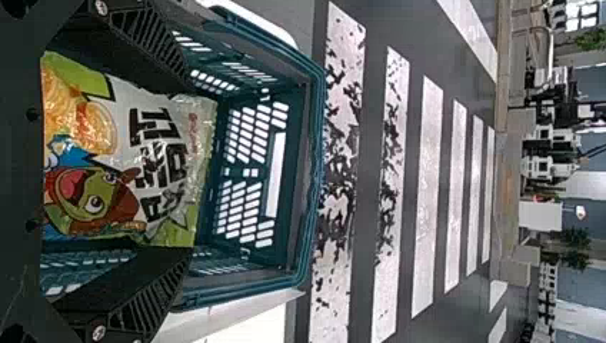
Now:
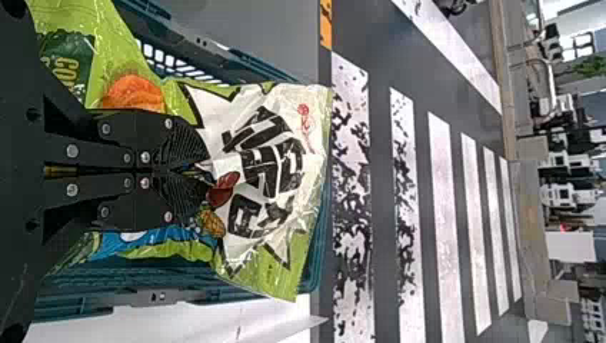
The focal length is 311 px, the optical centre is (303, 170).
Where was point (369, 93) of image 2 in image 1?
[365, 51]
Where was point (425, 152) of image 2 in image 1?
[416, 116]
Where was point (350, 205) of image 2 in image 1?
[337, 167]
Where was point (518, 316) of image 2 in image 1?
[482, 277]
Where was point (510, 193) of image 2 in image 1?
[493, 163]
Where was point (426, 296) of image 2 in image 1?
[402, 257]
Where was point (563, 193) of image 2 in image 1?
[542, 166]
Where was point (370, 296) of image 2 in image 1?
[349, 256]
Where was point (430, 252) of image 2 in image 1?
[410, 216]
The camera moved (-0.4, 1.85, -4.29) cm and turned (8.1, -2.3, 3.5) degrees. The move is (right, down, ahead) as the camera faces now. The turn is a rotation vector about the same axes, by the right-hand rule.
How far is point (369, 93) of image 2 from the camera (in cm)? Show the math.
In image 1: (365, 51)
Lens distortion: small
Corrected for the turn = (365, 51) rotated by (-8.1, 2.3, -3.5) degrees = (369, 95)
Disparity in y = 95 - 93 = 2 px, too small to triangulate
Depth: about 220.2 cm
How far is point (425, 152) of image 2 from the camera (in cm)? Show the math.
In image 1: (416, 116)
Lens distortion: small
Corrected for the turn = (416, 116) rotated by (-8.1, 2.3, -3.5) degrees = (426, 153)
Disparity in x = 426 - 425 = 1 px, too small to triangulate
Depth: about 280.4 cm
